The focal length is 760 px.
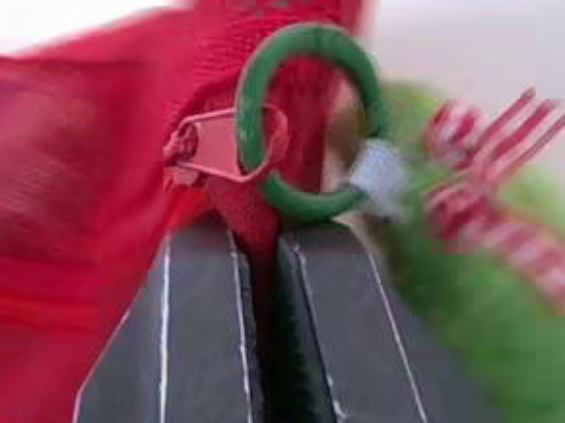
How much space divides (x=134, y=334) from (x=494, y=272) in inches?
2.01

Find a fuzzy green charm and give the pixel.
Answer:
[531, 365]

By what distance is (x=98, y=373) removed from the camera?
0.216 ft

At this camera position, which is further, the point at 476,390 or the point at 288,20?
the point at 288,20

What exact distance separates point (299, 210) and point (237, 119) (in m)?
0.012

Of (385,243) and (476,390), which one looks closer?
(476,390)

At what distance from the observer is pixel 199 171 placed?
0.290ft

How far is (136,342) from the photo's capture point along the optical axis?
67 millimetres

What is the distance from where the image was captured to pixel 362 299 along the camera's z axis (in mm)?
73

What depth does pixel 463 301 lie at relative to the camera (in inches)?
3.94

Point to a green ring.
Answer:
(311, 119)

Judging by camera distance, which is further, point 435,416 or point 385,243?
point 385,243

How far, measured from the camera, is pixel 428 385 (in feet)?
0.219

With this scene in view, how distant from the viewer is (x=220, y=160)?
0.087 m

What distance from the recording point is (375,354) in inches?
2.67

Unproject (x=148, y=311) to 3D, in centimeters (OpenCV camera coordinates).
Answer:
(-1.3, 0.9, 7.0)

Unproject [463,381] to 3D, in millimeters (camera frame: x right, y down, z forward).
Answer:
(15, 15, 68)
